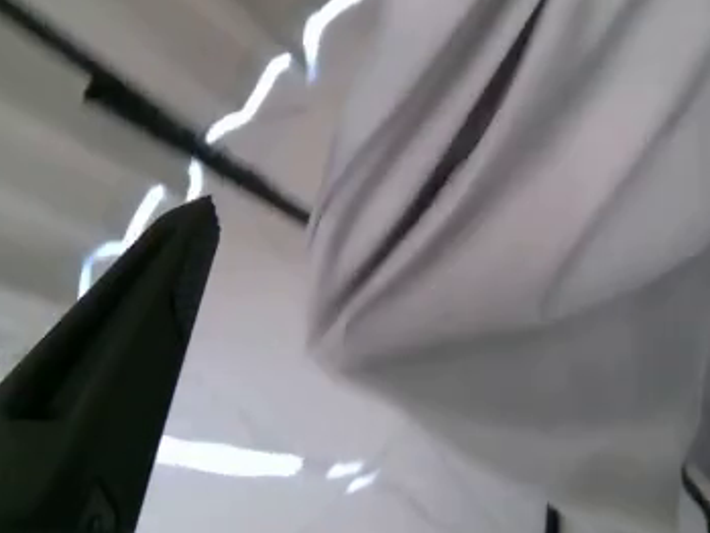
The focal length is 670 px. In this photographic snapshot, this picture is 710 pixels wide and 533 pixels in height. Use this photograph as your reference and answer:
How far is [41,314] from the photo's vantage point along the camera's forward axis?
1.58 meters

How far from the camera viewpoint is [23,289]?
1.52 metres

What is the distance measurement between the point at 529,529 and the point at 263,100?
3.564 feet

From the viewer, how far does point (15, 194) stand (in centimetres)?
139.7

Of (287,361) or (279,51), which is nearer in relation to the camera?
(287,361)

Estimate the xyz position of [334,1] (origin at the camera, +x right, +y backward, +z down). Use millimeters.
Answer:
(-46, -1531, -627)

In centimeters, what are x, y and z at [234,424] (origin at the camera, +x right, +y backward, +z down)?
(-23.1, -133.3, 30.9)

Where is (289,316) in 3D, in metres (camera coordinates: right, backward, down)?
(-0.126, -1.344, 0.099)

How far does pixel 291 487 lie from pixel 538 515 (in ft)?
1.48

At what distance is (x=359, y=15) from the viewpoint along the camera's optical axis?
149.8 cm

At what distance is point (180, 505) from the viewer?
133.3 cm

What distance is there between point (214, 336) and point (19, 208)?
488 millimetres

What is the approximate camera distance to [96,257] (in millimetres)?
1632

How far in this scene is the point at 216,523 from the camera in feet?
4.20

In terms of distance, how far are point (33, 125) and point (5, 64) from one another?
0.13m

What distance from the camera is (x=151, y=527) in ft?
4.42

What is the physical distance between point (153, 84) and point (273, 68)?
0.929 feet

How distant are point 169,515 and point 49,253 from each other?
652 mm

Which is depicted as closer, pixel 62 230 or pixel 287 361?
pixel 287 361

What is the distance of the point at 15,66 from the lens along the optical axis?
1.22 m
